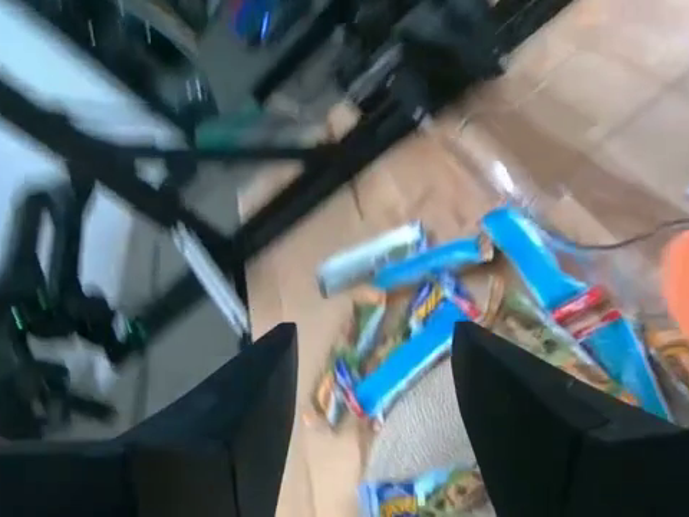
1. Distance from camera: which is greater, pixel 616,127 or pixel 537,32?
Pixel 537,32
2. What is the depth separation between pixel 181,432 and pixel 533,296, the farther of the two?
29.5 centimetres
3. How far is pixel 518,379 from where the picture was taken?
7.4 centimetres
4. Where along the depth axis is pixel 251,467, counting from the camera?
6.6 centimetres
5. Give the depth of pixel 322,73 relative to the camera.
90.4 centimetres
